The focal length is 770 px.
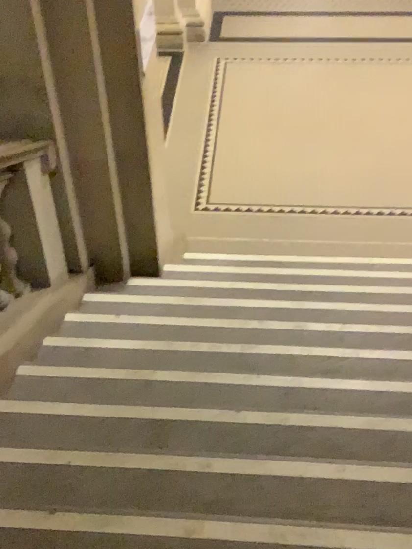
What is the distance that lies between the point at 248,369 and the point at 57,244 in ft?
4.21

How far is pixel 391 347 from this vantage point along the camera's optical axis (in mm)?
3409

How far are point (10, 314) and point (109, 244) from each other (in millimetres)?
1078

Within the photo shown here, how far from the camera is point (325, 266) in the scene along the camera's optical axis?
15.4 ft

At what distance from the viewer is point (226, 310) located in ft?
12.9

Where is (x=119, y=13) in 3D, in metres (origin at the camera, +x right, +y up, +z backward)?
(-0.39, 1.18, -3.57)

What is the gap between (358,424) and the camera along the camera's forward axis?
2661mm

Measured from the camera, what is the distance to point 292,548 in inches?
76.4

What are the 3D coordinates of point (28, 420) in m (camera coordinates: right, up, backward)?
(-0.61, -0.51, -2.66)

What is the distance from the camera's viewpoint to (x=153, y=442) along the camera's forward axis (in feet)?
8.29

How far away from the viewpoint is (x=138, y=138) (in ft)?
13.3

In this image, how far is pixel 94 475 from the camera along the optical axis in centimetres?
232

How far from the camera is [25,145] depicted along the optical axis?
10.6ft

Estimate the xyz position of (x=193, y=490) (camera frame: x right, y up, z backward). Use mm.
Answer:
(-36, -630, -2237)
